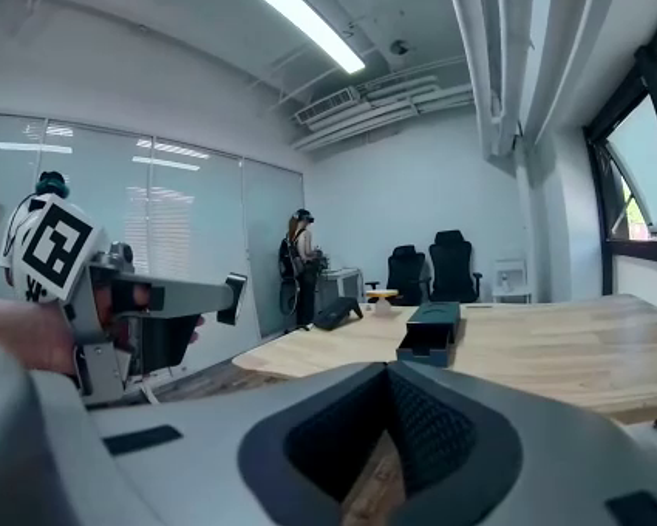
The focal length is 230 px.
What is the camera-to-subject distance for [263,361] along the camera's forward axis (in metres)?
0.765

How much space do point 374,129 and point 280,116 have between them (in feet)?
4.957

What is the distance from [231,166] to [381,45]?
226.2 centimetres

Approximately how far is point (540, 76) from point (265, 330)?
12.577ft

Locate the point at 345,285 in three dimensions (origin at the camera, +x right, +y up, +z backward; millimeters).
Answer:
(258, -353, -3684)

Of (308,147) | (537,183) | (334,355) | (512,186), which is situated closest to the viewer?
(334,355)

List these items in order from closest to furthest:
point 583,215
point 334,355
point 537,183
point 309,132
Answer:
point 334,355
point 583,215
point 537,183
point 309,132

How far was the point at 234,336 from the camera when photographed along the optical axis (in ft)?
9.347

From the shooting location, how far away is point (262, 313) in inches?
125.64

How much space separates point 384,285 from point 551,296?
216.6 cm

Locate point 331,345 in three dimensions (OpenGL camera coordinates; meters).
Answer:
(0.004, -0.292, -0.819)

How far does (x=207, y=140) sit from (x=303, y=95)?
5.275 ft

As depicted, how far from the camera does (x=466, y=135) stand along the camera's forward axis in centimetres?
239.8

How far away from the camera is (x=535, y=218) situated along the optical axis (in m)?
1.868

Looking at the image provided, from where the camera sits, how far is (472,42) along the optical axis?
706 mm

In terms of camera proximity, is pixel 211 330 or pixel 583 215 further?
pixel 211 330

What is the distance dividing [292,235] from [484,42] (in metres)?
2.498

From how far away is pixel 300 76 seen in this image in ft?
9.083

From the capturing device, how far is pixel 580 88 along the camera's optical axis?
56.9 cm

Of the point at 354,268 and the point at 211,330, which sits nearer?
the point at 211,330

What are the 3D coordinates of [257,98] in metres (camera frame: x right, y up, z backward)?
(-1.152, 2.354, -3.032)

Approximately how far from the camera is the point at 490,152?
2110mm
